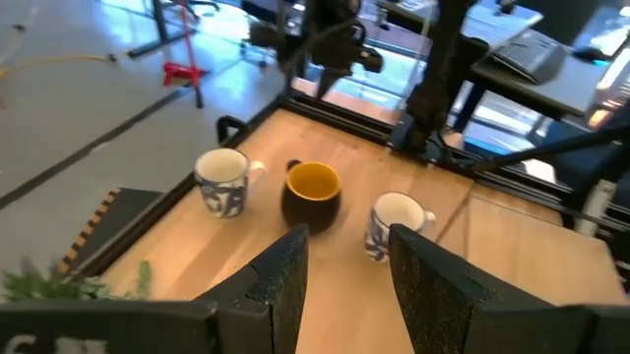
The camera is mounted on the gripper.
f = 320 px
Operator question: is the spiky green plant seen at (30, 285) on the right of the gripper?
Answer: no
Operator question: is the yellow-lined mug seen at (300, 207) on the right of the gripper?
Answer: no
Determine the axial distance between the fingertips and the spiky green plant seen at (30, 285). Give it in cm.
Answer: 18.9 cm
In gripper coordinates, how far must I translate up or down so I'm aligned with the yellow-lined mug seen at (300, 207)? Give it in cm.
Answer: down: 16.1 cm
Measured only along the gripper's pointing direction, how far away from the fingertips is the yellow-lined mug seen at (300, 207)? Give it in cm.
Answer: 36.9 cm
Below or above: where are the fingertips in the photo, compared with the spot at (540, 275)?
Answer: above
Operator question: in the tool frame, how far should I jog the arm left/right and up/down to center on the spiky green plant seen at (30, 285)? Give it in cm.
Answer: left: 32.8 cm, down: 17.3 cm
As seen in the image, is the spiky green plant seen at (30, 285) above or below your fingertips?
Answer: below
